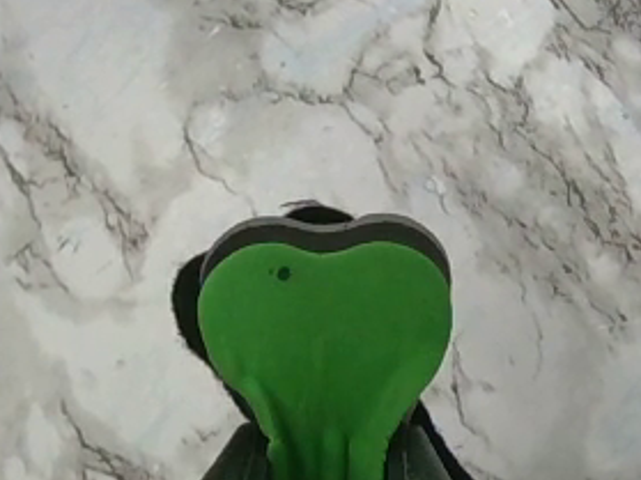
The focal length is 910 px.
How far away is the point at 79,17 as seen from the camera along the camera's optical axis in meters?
0.356

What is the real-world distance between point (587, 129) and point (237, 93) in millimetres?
121

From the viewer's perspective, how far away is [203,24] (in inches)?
13.15

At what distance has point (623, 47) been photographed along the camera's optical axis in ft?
0.900

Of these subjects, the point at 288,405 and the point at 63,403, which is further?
the point at 63,403

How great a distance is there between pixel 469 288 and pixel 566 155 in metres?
0.050

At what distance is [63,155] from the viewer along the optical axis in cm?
34.7

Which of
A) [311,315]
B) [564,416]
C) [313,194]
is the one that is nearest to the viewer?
[311,315]

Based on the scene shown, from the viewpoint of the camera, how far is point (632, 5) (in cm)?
27.6

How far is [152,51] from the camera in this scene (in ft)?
1.115

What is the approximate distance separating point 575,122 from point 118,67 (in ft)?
0.555

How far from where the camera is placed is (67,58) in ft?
1.163

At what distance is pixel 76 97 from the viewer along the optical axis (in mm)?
349

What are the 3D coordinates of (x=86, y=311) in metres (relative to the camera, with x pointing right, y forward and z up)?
(-0.084, 0.329, -0.026)

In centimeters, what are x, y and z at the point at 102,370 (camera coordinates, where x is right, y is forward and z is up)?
(-7.7, 32.2, -4.7)

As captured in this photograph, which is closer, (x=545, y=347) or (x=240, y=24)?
(x=545, y=347)

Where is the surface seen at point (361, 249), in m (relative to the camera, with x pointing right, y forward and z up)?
(0.006, 0.121, -0.001)

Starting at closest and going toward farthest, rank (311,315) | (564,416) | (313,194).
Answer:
1. (311,315)
2. (564,416)
3. (313,194)

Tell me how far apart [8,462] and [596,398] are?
211 mm

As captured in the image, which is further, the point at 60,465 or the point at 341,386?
the point at 60,465

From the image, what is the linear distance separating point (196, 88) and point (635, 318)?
0.171 meters

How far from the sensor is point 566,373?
26.1cm

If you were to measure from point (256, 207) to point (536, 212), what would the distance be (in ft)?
0.311
